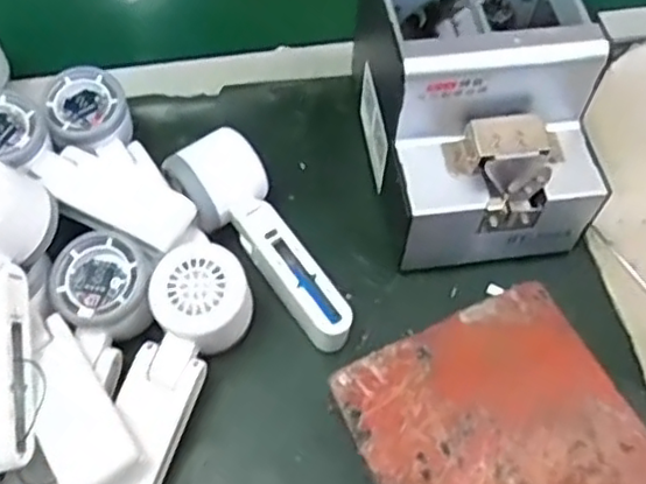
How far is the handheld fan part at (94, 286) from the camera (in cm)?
44.8
